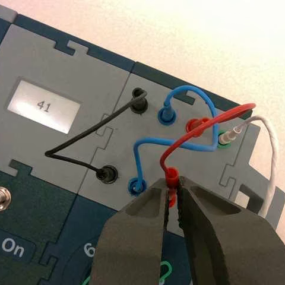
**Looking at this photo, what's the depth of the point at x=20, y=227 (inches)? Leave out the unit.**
7.4

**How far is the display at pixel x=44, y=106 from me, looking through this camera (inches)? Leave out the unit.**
7.8

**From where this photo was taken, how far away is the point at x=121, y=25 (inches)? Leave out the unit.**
11.9

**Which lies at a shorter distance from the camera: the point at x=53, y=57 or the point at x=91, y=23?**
point at x=53, y=57

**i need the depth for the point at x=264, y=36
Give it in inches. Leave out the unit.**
11.8

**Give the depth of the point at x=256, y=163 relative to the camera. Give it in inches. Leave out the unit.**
11.3

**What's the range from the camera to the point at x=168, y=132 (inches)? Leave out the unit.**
7.7

